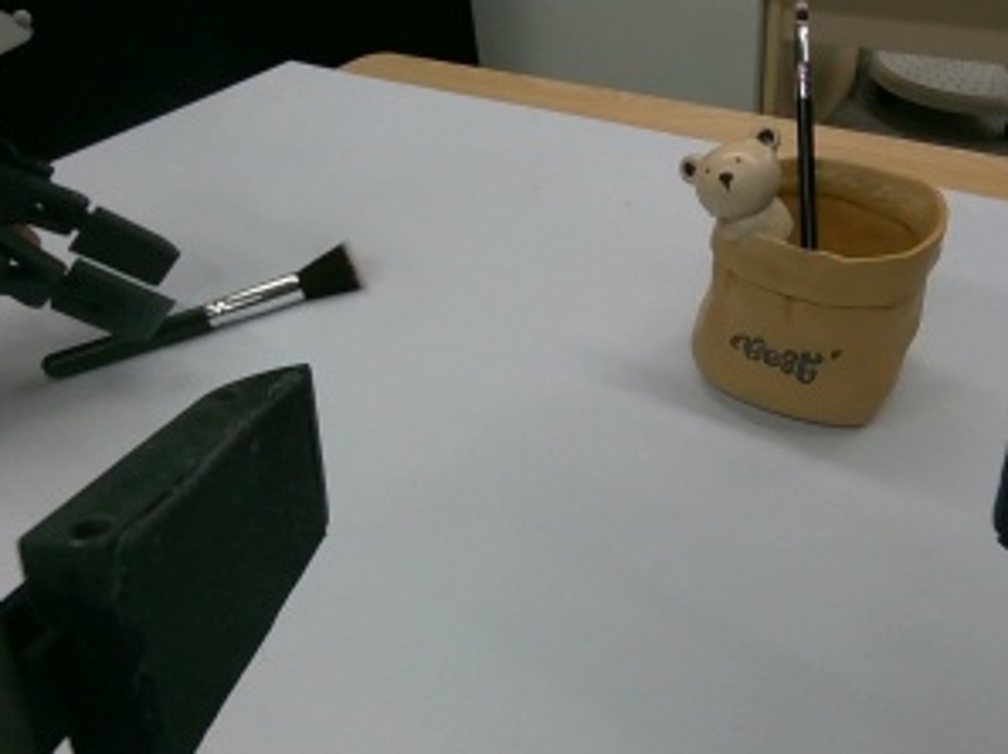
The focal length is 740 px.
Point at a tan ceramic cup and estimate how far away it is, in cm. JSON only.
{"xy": [806, 327], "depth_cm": 24.8}
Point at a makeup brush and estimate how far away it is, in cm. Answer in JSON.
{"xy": [327, 276], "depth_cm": 37.1}
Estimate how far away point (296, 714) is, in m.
0.208
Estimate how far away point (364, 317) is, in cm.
35.4
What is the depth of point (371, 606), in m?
0.233
